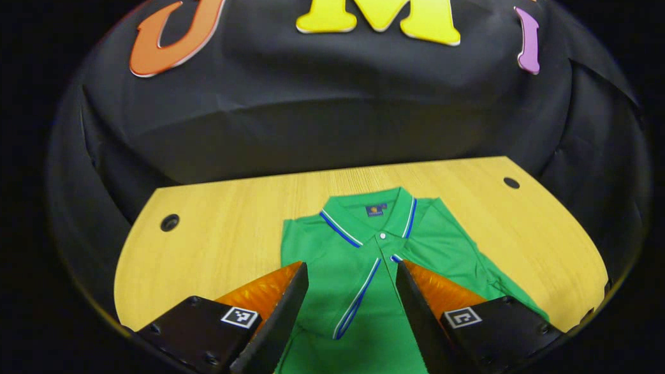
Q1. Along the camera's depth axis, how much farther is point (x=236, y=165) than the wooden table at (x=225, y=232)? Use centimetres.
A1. It's 10.1 centimetres deeper.

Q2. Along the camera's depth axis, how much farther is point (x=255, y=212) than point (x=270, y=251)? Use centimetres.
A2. It's 7.6 centimetres deeper.

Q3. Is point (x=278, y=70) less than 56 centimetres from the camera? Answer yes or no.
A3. yes

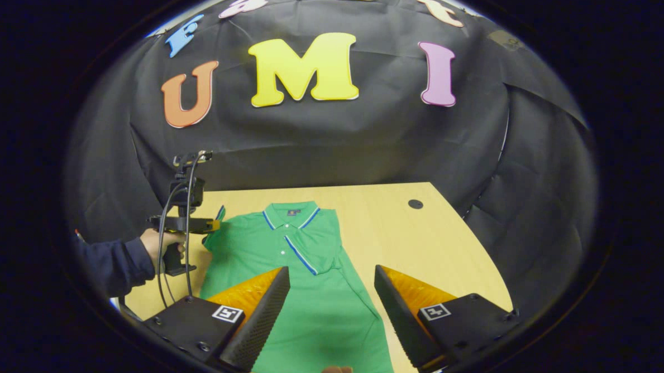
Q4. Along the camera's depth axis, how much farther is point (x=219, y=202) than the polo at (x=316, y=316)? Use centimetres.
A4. It's 35.1 centimetres deeper.

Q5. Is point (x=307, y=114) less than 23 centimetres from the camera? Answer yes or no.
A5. no

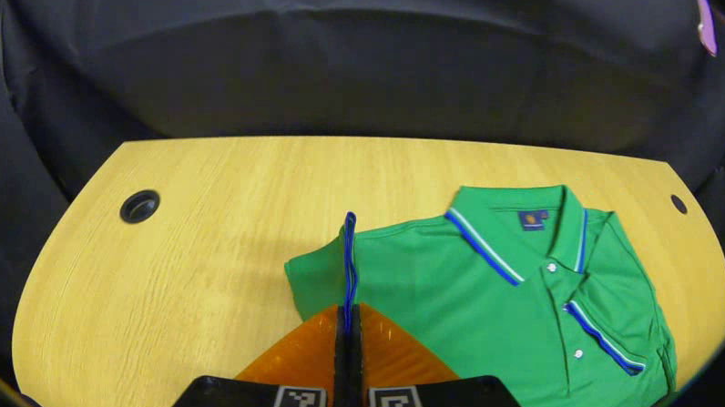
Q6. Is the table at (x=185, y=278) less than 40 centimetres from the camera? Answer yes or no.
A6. yes

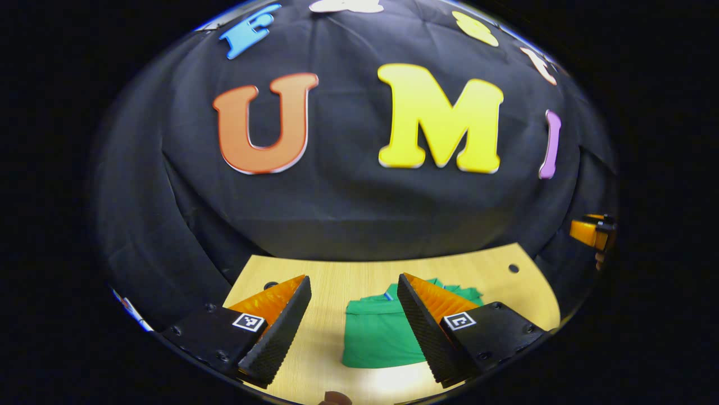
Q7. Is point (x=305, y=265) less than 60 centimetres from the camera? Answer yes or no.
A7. yes

